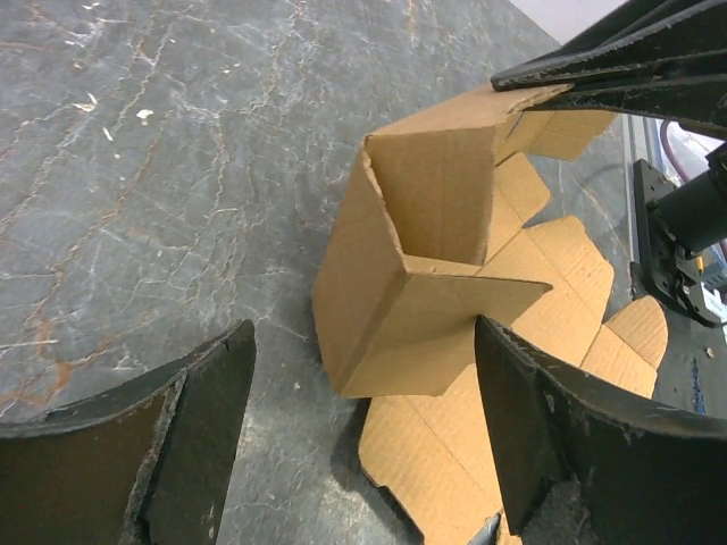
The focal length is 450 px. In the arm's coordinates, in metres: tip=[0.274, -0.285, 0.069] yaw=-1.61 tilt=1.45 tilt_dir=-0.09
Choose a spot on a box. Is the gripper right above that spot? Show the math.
Box: at (443, 193)
Spot straight below the gripper: (363, 331)
Offset right in the picture ≈ 0.006 m
Offset up in the picture ≈ 0.027 m
Picture right, in the arm's axes = (cos(yaw), sin(yaw)) = (cos(-1.61), sin(-1.61)) = (-0.039, -0.999)
Picture up, in the arm's axes = (-sin(yaw), cos(yaw)) = (0.999, -0.039)
Move = offset right × picture right + offset up × picture up = 0.006 × (-0.039, -0.999) + 0.027 × (0.999, -0.039) = (0.027, -0.007) m
Target = tip + move = (0.274, -0.285) + (0.027, -0.007) = (0.301, -0.292) m
Distance to move = √(0.027² + (-0.007)²) = 0.028 m
Lined up (within 0.02 m)? 0.028 ≥ 0.02, so no
